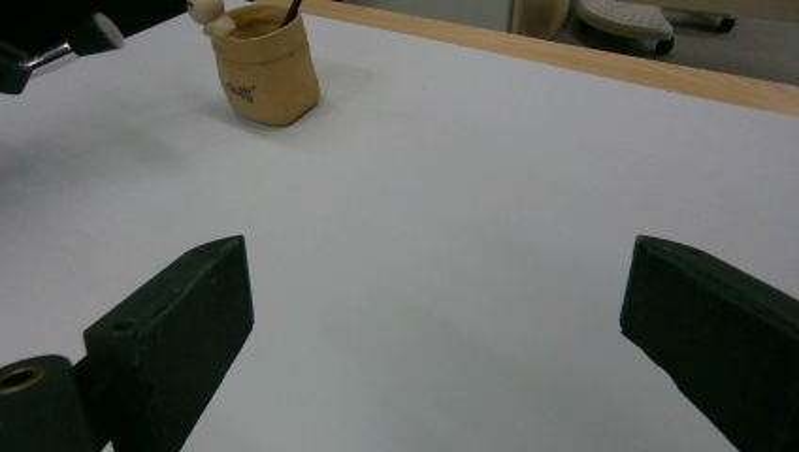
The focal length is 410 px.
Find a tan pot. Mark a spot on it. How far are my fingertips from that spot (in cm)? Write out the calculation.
Where the fingertips would meet: at (431, 249), depth ~ 11.2 cm
Tan pot: at (268, 74), depth ~ 31.9 cm
Forward = object depth - fingertip depth = 31.9 - 11.2 = 20.7 cm
Right of the fingertips ~ -11.1 cm
Down from the fingertips ~ -12.5 cm
Total distance = sqrt(forward**2 + right**2 + down**2) = sqrt(20.7**2 + (-11.1)**2 + (-12.5)**2) = 26.6 cm
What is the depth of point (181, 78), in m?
0.436
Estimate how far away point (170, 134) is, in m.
0.360
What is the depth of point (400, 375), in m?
0.195
